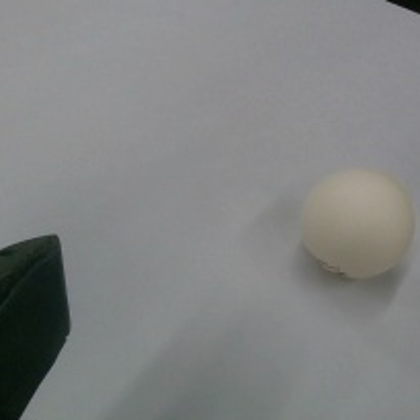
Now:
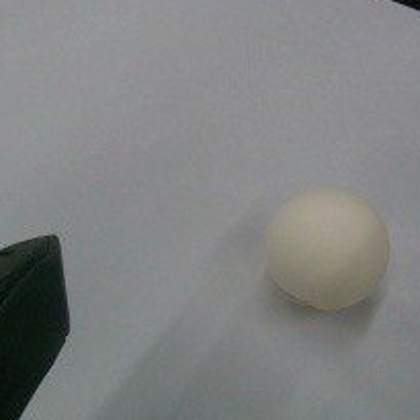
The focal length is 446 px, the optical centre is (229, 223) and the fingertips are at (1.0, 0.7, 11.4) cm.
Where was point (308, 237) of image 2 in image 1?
[342, 209]
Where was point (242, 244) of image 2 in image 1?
[272, 226]
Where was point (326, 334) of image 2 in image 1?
[354, 302]
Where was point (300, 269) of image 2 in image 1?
[333, 237]
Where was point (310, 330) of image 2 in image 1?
[338, 298]
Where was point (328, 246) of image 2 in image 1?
[360, 217]
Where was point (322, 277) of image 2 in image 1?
[354, 246]
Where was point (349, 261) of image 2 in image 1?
[378, 233]
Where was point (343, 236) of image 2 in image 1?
[374, 210]
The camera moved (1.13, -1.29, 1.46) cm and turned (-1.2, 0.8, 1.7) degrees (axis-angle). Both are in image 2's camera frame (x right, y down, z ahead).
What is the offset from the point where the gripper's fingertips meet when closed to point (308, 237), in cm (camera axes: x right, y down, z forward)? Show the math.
Match in image 1: (342, 209)
Lens distortion: small
Corrected for the turn = (342, 209) rotated by (1.2, -0.8, -1.7) degrees = (335, 196)
Disparity in y = 196 - 237 = -41 px
Pixels from centre = 196 - 223 = -27 px
Depth = (focal length · move down - pixels from centre · move ahead) / disparity = (446 · (-1.29) - (-27) · 1.46) / (-41) = (-575.34 - (-39.42)) / (-41) = -535.92 / (-41) = 13.1 cm
Right of the camera = (x - centre x) · depth / focal length = (308 - 229) · 13.1 / 446 = 2.3 cm
Down from the camera = (y - centre y) · depth / focal length = (237 - 223) · 13.1 / 446 = 0.4 cm
Offset = (right, down, depth) - fingertips = (2.3, 0.4, 13.1) - (1.0, 0.7, 11.4) = (1.3, -0.3, 1.7) cm
Between the fingers? no
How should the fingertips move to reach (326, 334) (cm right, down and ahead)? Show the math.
Match in image 1: (354, 302)
Lens distortion: small
Corrected for the turn = (354, 302) rotated by (1.2, -0.8, -1.7) degrees = (349, 289)
Disparity in y = 289 - 334 = -45 px
Pixels from centre = 289 - 223 = 66 px
Depth = (focal length · move down - pixels from centre · move ahead) / disparity = (446 · (-1.29) - 66 · 1.46) / (-45) = (-575.34 - 96.36) / (-45) = -671.7 / (-45) = 14.9 cm
Right of the camera = (x - centre x) · depth / focal length = (326 - 229) · 14.9 / 446 = 3.2 cm
Down from the camera = (y - centre y) · depth / focal length = (334 - 223) · 14.9 / 446 = 3.7 cm
Offset = (right, down, depth) - fingertips = (3.2, 3.7, 14.9) - (1.0, 0.7, 11.4) = (2.2, 3.0, 3.5) cm
Between the fingers? no
